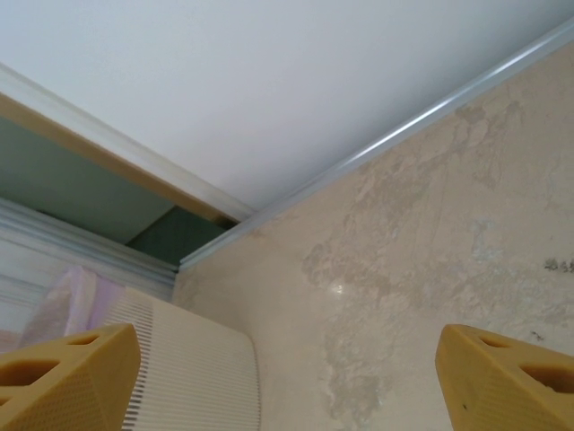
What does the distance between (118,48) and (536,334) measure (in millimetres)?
660

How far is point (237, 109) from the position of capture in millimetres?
641

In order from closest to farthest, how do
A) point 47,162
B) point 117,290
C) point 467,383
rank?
point 467,383 < point 117,290 < point 47,162

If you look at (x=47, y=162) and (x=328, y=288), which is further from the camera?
(x=47, y=162)

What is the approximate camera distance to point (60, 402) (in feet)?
0.212

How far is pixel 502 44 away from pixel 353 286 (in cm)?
43.1

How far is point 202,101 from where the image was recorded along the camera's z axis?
2.065 feet

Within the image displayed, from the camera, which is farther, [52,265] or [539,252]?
[52,265]

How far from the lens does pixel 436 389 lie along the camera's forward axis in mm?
378

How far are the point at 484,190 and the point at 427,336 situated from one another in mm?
190

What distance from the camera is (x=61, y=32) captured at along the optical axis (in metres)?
0.531

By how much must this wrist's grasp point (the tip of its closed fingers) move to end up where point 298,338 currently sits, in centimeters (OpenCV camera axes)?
(2.0, 16.0, 45.2)

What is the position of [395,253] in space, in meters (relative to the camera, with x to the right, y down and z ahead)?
(0.152, 0.056, 0.486)

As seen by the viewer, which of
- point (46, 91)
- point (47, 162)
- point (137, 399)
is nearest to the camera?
point (137, 399)

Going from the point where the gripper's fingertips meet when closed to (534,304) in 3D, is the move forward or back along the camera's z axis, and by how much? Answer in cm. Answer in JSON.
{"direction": "forward", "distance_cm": 25.1}

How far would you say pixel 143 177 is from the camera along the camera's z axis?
793mm

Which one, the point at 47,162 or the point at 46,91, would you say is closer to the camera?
the point at 46,91

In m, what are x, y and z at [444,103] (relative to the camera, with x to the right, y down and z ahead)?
(0.246, -0.169, 0.542)

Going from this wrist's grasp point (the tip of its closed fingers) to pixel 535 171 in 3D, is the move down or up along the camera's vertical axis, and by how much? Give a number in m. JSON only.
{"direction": "up", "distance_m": 0.081}

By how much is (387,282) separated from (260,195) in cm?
44.2

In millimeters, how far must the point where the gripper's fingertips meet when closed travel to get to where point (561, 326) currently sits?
350

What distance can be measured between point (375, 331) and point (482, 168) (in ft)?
0.821

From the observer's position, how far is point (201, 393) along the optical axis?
464 mm

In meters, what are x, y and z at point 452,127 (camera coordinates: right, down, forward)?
(0.243, -0.125, 0.509)

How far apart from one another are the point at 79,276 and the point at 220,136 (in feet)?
1.214

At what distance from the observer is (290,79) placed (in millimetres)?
591

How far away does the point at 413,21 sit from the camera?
1.673 feet
